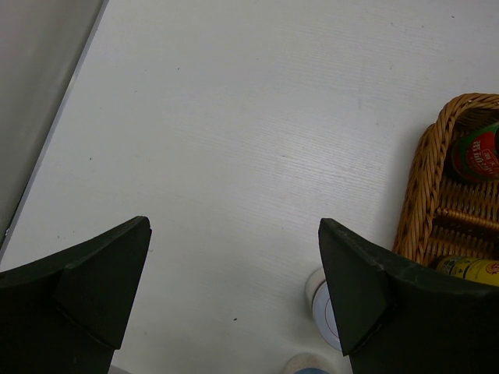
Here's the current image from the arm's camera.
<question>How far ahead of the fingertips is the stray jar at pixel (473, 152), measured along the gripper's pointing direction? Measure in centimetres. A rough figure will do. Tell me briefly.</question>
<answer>The axial distance from the jaws to the stray jar at pixel (473, 152) is 13 cm.</answer>
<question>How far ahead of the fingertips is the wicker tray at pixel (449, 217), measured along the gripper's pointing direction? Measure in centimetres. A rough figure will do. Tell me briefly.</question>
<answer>The axial distance from the jaws to the wicker tray at pixel (449, 217) is 8 cm.</answer>
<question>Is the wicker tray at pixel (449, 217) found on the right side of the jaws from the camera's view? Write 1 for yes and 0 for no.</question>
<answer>1</answer>
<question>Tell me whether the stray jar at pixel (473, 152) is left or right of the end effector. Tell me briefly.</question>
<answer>Relative to the gripper, the stray jar at pixel (473, 152) is on the right.</answer>
